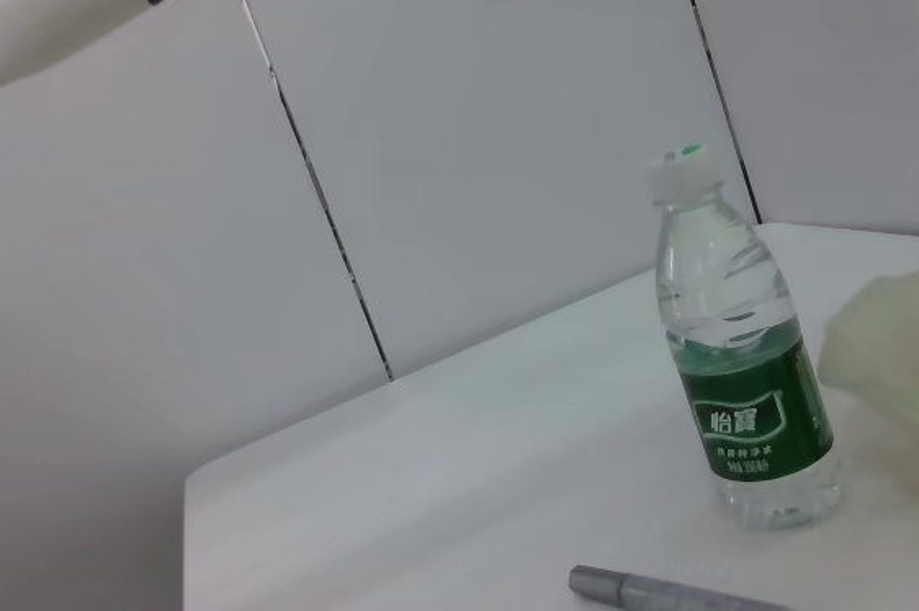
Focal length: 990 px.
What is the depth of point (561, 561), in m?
0.493
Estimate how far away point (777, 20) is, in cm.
86.4
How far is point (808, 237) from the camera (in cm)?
90.1
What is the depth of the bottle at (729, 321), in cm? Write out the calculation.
True size ≈ 17.8 cm
Opposite edges: (675, 152), (796, 525)
Size in the image = √((796 - 675)² + (525 - 152)²) = 392 px
Distance = focal length × true size / size in the image = 990 × 17.8 / 392 = 45.0 cm
